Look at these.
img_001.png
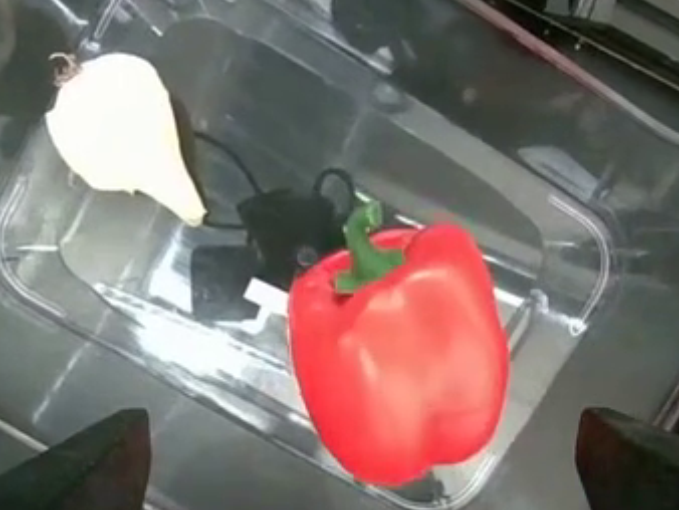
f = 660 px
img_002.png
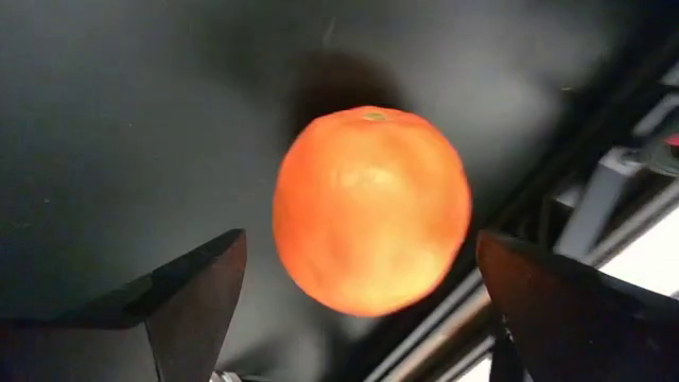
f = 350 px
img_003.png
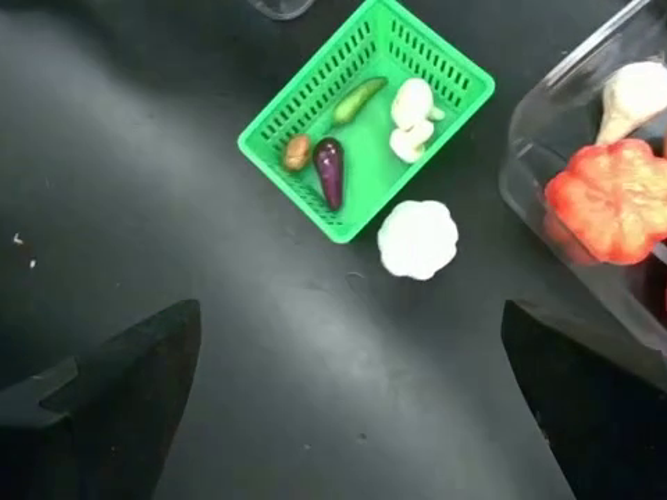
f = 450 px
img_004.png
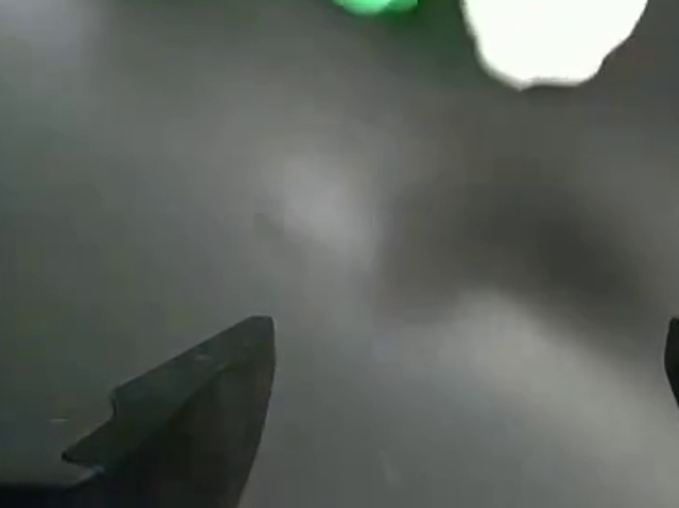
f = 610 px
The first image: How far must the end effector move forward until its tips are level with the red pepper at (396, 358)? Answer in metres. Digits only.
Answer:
0.088
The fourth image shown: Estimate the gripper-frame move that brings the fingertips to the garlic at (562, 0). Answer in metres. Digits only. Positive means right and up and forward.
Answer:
(+0.031, +0.062, +0.105)
